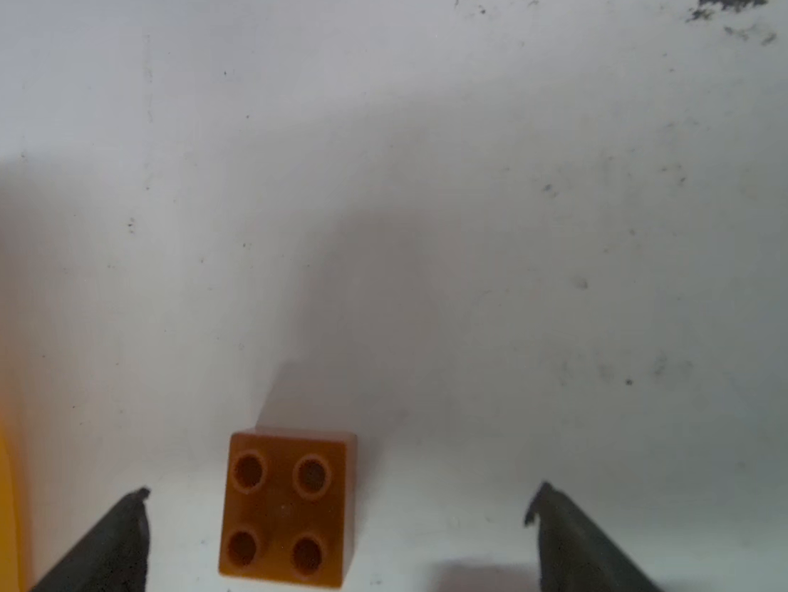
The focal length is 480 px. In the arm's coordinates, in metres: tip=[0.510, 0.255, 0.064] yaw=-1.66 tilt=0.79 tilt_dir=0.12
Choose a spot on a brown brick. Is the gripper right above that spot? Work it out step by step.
Brown brick: pixel (285, 511)
Spot straight below the gripper: (377, 485)
Gap right in the image ≈ -0.021 m
Gap up in the image ≈ -0.004 m
Image right, in the arm's axes = (cos(yaw), sin(yaw)) = (cos(-1.66), sin(-1.66)) = (-0.089, -0.996)
Image up, in the arm's axes = (-sin(yaw), cos(yaw)) = (0.996, -0.089)
Move = gap right × image right + gap up × image up = -0.021 × (-0.089, -0.996) + (-0.004) × (0.996, -0.089) = (-0.002, 0.021) m
Goal = tip + move = (0.510, 0.255) + (-0.002, 0.021) = (0.508, 0.276) m
Distance to move = √((-0.002)² + 0.021²) = 0.021 m
Lined up (within 0.02 m)? 0.021 ≥ 0.02, so no
